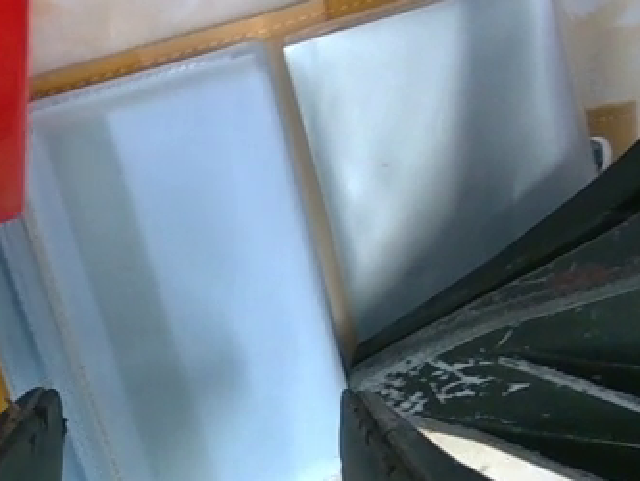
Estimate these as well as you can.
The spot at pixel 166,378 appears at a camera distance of 162 millimeters.
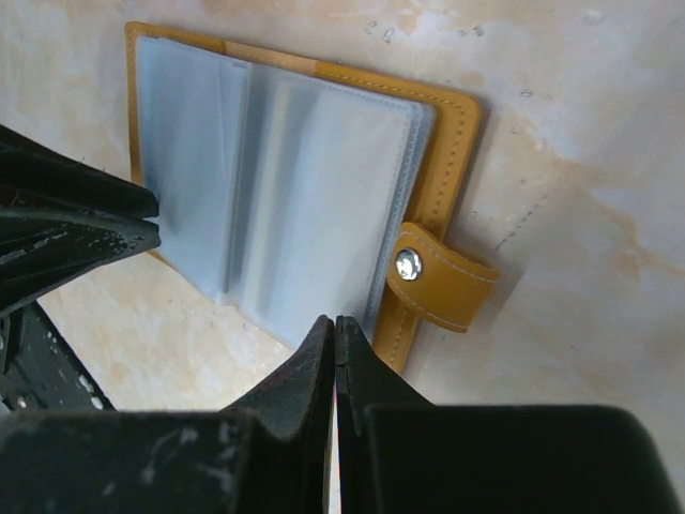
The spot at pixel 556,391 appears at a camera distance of 132 millimeters.
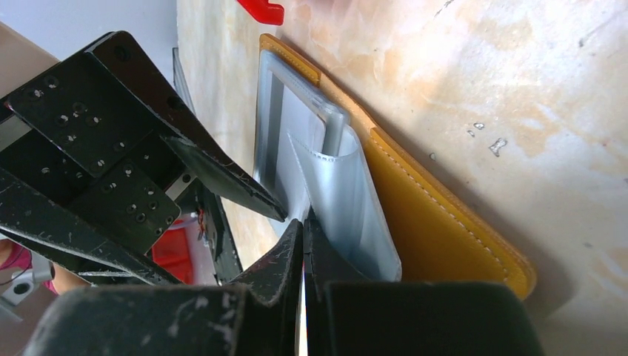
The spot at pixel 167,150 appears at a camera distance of 205 millimeters.
